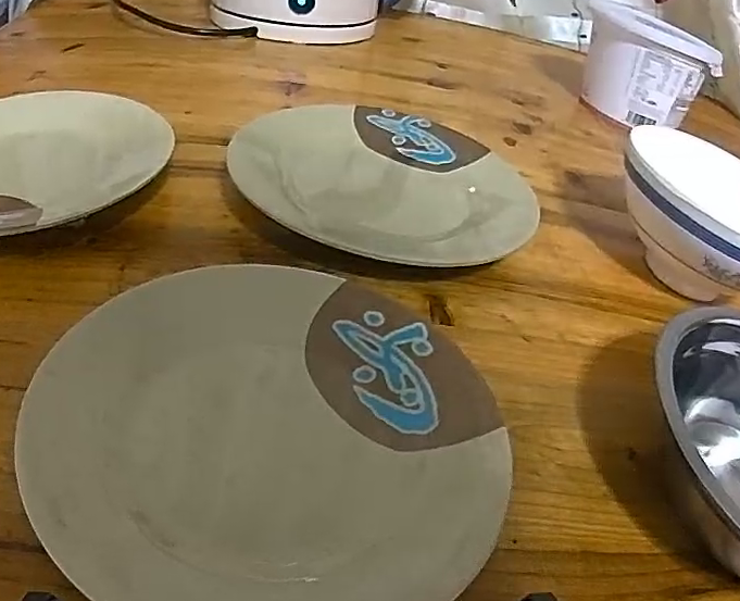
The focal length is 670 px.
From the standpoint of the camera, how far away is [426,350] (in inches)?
9.14

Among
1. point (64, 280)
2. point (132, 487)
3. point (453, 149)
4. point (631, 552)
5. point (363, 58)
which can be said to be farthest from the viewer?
point (363, 58)

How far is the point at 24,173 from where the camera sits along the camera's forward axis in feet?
0.945

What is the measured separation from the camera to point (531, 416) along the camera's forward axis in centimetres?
23.5

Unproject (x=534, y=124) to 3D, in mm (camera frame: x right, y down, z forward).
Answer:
(120, -130, 464)

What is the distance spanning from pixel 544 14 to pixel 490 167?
0.472m

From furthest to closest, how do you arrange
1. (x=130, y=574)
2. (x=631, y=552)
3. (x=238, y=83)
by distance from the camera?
(x=238, y=83)
(x=631, y=552)
(x=130, y=574)

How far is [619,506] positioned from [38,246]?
0.251 meters

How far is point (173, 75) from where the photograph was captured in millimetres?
424

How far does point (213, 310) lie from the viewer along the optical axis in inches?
9.15

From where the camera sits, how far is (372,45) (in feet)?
1.775

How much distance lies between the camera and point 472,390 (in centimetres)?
22.0

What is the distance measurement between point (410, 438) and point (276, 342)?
0.192 feet

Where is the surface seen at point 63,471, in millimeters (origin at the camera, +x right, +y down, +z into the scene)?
(-85, 46, 168)

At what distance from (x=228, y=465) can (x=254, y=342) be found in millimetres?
52

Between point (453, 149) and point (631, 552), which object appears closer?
point (631, 552)

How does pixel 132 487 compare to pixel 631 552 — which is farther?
pixel 631 552

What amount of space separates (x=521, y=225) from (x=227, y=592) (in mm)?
214

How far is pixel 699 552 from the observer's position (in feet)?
0.662

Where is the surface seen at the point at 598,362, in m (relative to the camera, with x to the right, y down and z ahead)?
(0.096, 0.023, 0.268)

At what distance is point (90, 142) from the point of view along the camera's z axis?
31.3cm

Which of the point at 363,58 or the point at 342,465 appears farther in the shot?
the point at 363,58

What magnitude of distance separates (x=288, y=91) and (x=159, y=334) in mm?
256
